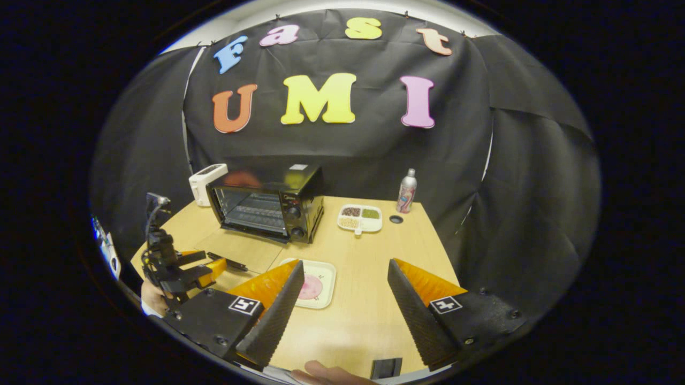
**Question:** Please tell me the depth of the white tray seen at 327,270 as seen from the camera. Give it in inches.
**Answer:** About 16.5 in from the camera.

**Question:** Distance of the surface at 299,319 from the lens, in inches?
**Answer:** It's roughly 10.7 in from the lens.

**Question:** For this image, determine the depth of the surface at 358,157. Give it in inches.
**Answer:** The camera is 31.3 in from the surface at 358,157.

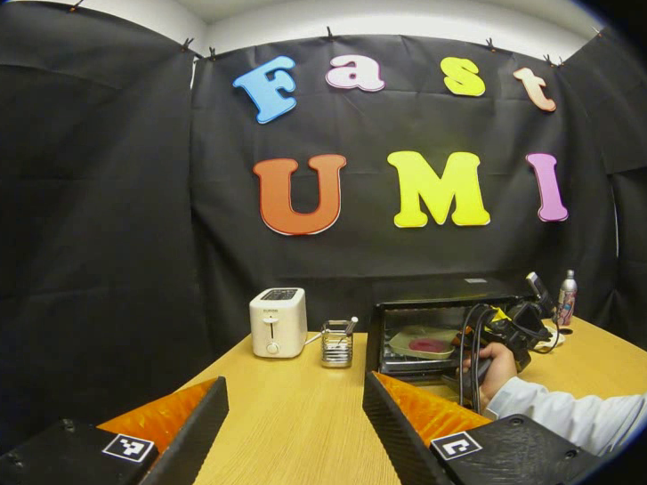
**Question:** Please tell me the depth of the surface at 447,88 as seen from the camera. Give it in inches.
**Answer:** About 34.4 in from the camera.

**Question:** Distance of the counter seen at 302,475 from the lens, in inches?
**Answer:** It's roughly 9.4 in from the lens.

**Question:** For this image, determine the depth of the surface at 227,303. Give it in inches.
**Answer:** The camera is 36.8 in from the surface at 227,303.

